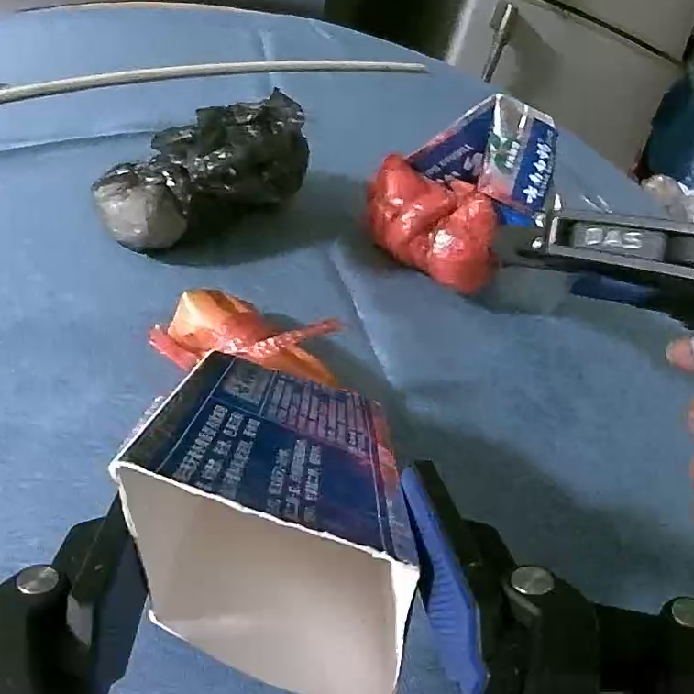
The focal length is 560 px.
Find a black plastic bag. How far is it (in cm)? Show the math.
Pixel: (225, 164)
Endpoints: (100, 214), (301, 130)
Size in the image = √((301 − 100)² + (214 − 130)²) = 218 px
Physical size ≈ 10.3 cm
Distance from the camera = focal length × physical size / size in the image = 560 × 10.3 / 218 = 26.5 cm
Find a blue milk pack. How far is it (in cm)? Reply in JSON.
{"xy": [260, 487], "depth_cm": 9.4}
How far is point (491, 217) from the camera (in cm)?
26.1
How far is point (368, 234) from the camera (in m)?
0.309
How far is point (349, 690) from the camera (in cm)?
9.1
